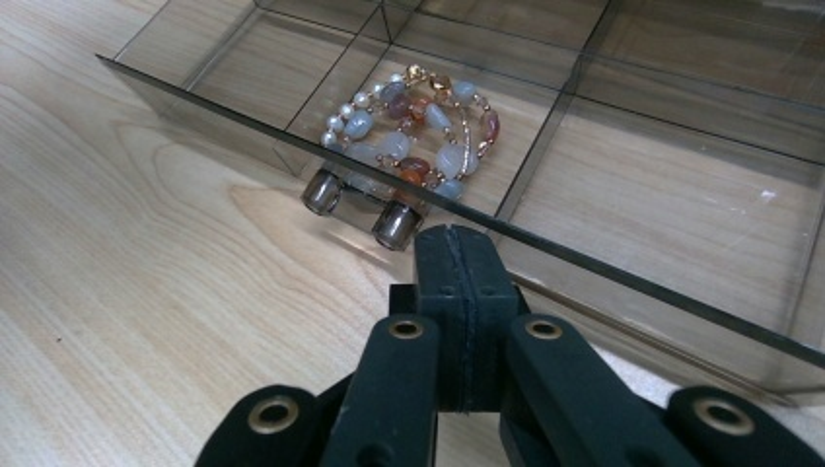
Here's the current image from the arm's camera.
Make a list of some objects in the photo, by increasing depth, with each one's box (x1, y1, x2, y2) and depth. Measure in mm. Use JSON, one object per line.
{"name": "beaded bracelet", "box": [302, 64, 500, 249], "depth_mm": 124}
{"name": "clear plastic organizer tray", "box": [103, 0, 825, 401], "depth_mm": 126}

